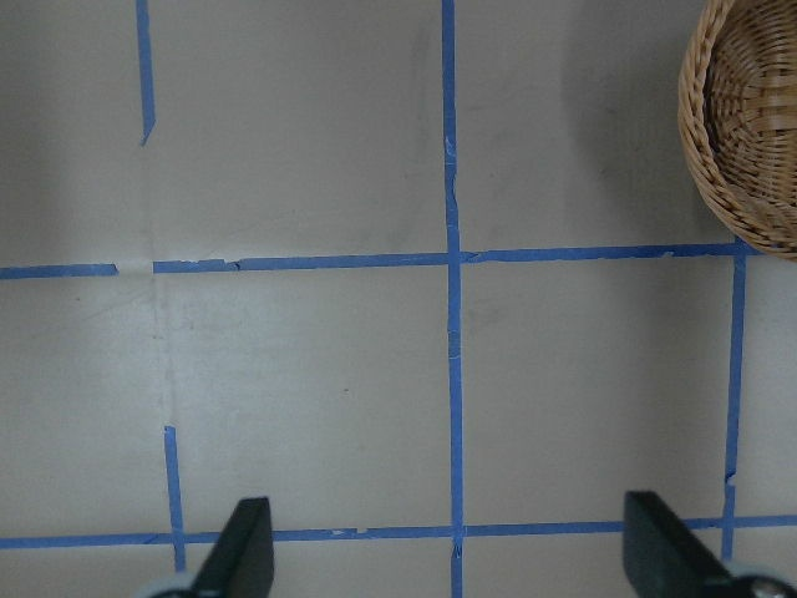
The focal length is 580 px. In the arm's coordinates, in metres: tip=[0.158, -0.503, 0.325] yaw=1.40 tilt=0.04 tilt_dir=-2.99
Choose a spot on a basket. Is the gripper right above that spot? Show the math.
Basket: at (737, 86)
Going straight down, the gripper lands at: (422, 347)
Error right in the image ≈ 0.248 m
Error up in the image ≈ 0.203 m
Image right, in the arm's axes = (cos(yaw), sin(yaw)) = (cos(1.40), sin(1.40)) = (0.170, 0.985)
Image up, in the arm's axes = (-sin(yaw), cos(yaw)) = (-0.985, 0.170)
Move = error right · image right + error up · image up = 0.248 · (0.170, 0.985) + 0.203 · (-0.985, 0.170) = (-0.158, 0.279) m
New position = tip + move = (0.158, -0.503) + (-0.158, 0.279) = (0.000, -0.224) m
Distance to move = √((-0.158)² + 0.279²) = 0.321 m
Lined up (within 0.02 m)? 0.321 ≥ 0.02, so no
